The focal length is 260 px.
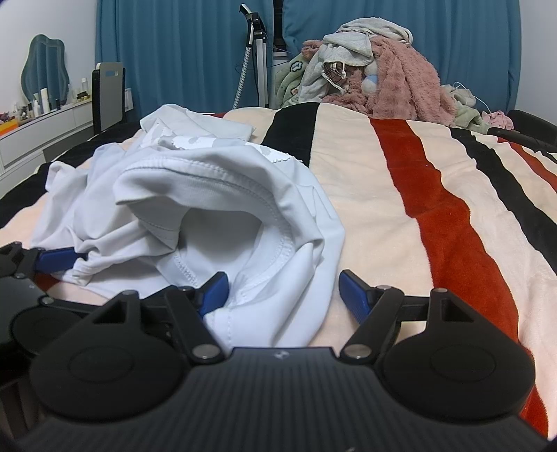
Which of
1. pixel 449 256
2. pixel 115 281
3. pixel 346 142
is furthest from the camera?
pixel 346 142

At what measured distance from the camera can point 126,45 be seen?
4.614 feet

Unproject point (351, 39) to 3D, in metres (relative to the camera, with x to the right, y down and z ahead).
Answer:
(0.298, -0.773, 0.914)

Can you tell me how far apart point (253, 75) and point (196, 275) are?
141.4cm

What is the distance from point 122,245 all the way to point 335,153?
0.993ft

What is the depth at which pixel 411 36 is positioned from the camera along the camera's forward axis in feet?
2.908

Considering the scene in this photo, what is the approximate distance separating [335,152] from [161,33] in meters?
1.850

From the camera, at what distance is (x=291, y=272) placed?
0.125 m

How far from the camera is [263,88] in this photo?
128.3 cm

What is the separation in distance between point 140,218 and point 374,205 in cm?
22.0

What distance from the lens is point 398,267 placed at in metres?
0.186

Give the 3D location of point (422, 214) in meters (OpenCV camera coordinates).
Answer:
(0.146, -0.001, 0.245)

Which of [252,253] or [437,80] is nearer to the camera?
[252,253]

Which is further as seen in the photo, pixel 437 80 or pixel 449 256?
pixel 437 80

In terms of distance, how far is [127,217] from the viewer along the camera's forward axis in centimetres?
14.6

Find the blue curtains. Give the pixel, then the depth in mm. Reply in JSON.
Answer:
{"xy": [181, 52], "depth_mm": 1440}

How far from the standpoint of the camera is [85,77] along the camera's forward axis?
1442mm

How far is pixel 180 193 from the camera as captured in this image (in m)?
0.125
